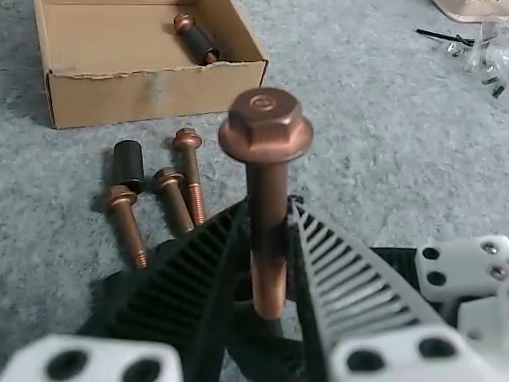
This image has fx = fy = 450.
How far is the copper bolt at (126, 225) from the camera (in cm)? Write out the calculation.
Real span: about 4.3 cm
Edges: (119, 185), (131, 254)
Span in pixels = sqrt((131 - 119)^2 + (254 - 185)^2) = 70 px
Depth = focal length * real span / span in pixels = 450 * 4.3 / 70 = 27.6 cm
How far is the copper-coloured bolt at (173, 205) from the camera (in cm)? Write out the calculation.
Real span: about 4.0 cm
Edges: (166, 167), (178, 227)
Span in pixels = sqrt((178 - 166)^2 + (227 - 167)^2) = 61 px
Depth = focal length * real span / span in pixels = 450 * 4.0 / 61 = 29.5 cm
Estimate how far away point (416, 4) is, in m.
0.60
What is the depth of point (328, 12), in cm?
52.3
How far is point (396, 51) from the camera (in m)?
0.50
